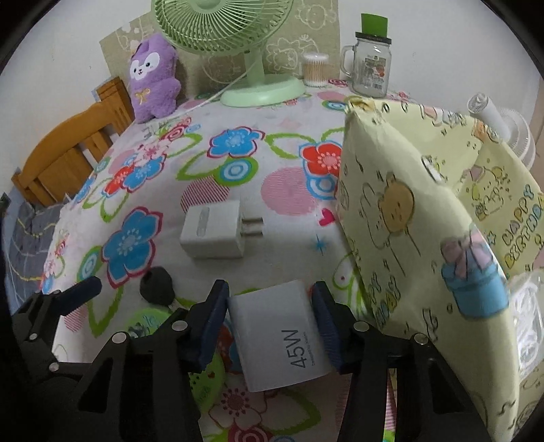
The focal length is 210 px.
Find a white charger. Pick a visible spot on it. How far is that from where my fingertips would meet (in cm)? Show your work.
Where the fingertips would meet: at (272, 290), depth ≈ 12.9 cm
White charger: at (214, 231), depth ≈ 14.5 cm
Forward = object depth - fingertip depth = 14.5 - 12.9 = 1.6 cm
Right of the fingertips ≈ -4.1 cm
Down from the fingertips ≈ -3.8 cm
Distance = sqrt(forward^2 + right^2 + down^2) = sqrt(1.6^2 + (-4.1)^2 + (-3.8)^2) = 5.8 cm
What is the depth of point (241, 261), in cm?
15.6
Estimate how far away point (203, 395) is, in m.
0.096
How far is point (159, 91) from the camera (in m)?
0.320
